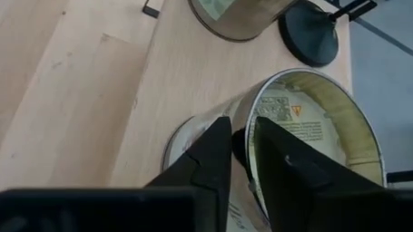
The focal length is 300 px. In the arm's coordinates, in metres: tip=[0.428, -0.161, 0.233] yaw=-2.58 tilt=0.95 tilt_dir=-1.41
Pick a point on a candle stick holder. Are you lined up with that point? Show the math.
Candle stick holder: pixel (312, 32)
Where the gripper would land if it went straight down: (239, 128)
Offset right in the picture: about 0.123 m
Offset up in the picture: about 0.126 m
Picture right, in the arm's axes = (cos(yaw), sin(yaw)) = (cos(-2.58), sin(-2.58)) = (-0.846, -0.533)
Picture up, in the arm's axes = (-sin(yaw), cos(yaw)) = (0.533, -0.846)
Move = offset right * picture right + offset up * picture up = 0.123 * (-0.846, -0.533) + 0.126 * (0.533, -0.846) = (-0.037, -0.172) m
Target = tip + move = (0.428, -0.161) + (-0.037, -0.172) = (0.391, -0.333) m
Length of the move = sqrt((-0.037)^2 + (-0.172)^2) = 0.176 m
Lined up (within 0.02 m)? 0.176 >= 0.02, so no
